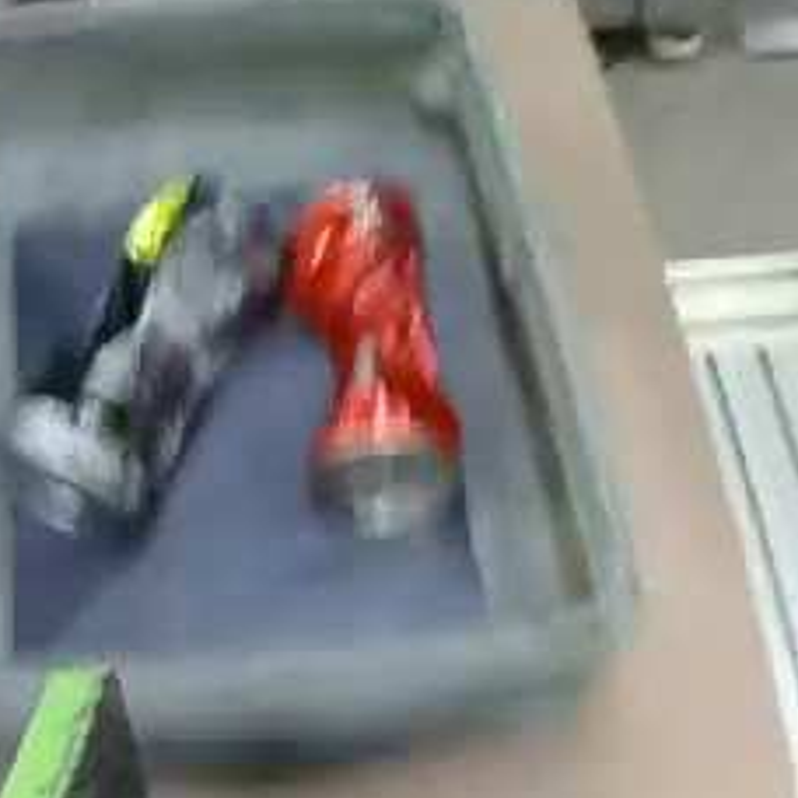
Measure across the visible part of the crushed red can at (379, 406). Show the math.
Real span ≈ 12.8 cm
Edges: (348, 184), (397, 530)
Span in the image = sqrt((397 - 348)^2 + (530 - 184)^2) = 349 px
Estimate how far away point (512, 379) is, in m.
0.459
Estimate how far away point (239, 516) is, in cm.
44.4
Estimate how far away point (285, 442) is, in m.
0.460
